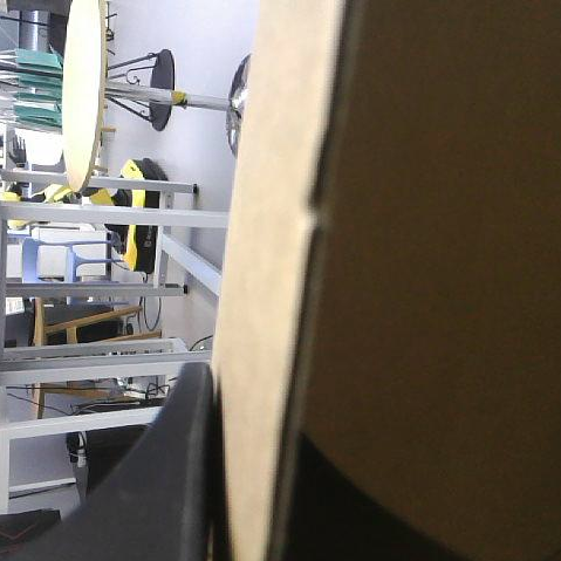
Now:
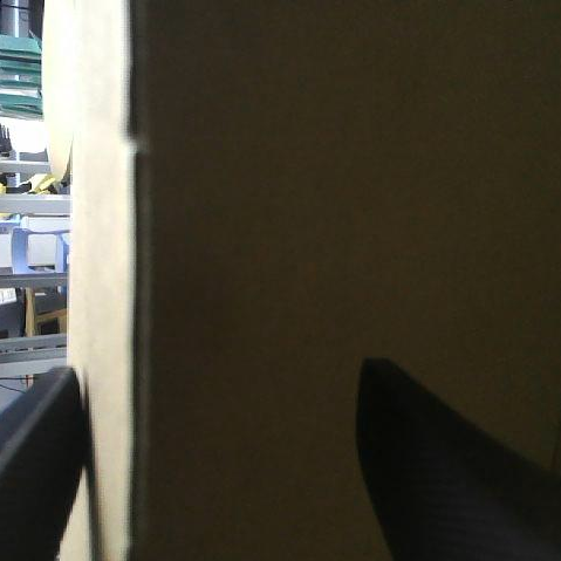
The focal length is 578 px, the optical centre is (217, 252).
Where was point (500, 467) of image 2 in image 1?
on the gripper
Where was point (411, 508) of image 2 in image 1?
on the gripper
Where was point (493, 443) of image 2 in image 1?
on the gripper
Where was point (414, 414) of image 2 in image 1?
on the gripper
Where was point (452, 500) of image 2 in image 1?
on the gripper
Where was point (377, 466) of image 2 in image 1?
on the gripper
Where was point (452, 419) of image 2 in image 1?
on the gripper
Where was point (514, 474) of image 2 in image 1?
on the gripper
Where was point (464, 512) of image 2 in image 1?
on the gripper
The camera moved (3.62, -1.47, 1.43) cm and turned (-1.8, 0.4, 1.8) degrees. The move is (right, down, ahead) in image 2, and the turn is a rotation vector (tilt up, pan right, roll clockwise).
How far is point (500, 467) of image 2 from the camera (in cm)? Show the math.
Same point in image 1: it moves with the camera, so can't triangulate
Depth by eye ≈ 7.8 cm
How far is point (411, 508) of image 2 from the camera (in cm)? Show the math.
Same point in image 1: it moves with the camera, so can't triangulate
Depth by eye ≈ 9.3 cm
